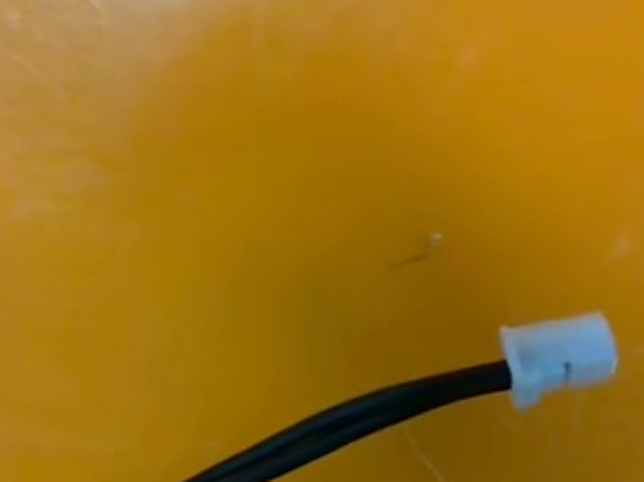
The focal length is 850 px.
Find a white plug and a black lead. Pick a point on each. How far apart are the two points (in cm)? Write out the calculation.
White plug: pixel (556, 357), depth ≈ 10.2 cm
Black lead: pixel (316, 446), depth ≈ 10.2 cm
Gap across the image ≈ 3.1 cm
Depth gap = 10.2 - 10.2 = 0.0 cm
Distance = sqrt(gap across the image^2 + depth gap^2) = sqrt(3.1^2 + 0.0^2) = 3.1 cm
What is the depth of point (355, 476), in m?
0.10
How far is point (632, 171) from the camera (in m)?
0.10
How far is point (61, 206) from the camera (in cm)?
9.2
